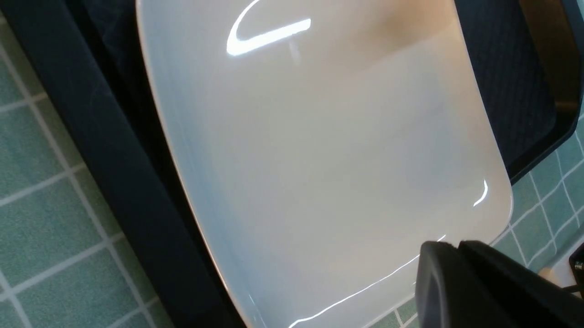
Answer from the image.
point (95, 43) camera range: 204 mm
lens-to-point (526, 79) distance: 377 mm
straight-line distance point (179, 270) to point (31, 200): 79 mm
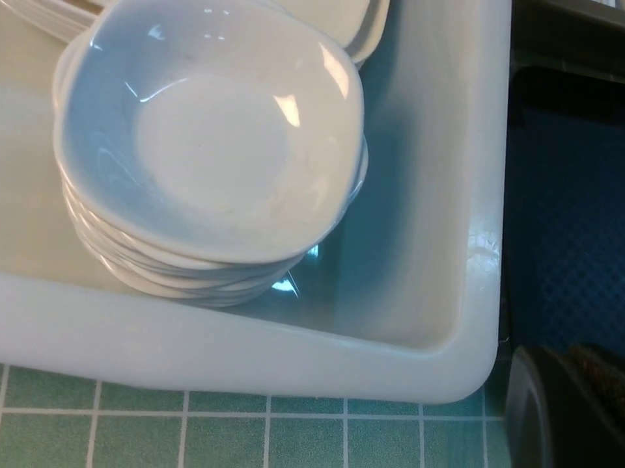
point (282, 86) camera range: 280 mm
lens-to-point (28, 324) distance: 198 mm
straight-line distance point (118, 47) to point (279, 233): 102 mm
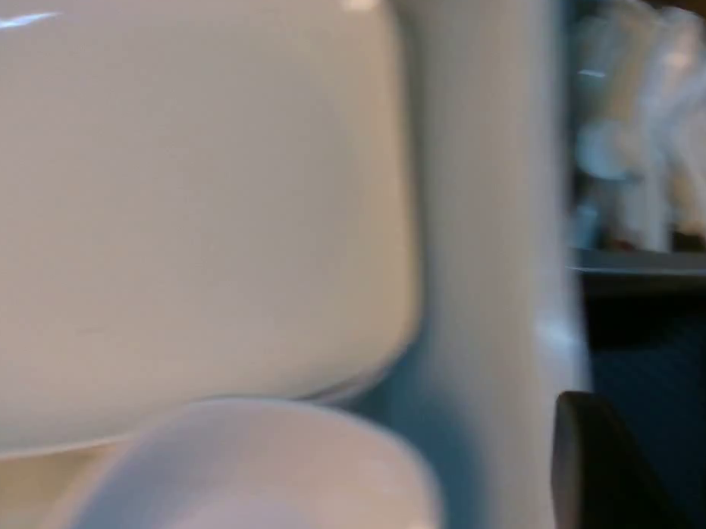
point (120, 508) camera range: 238 mm
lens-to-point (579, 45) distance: 445 mm
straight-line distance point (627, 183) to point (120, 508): 332 mm
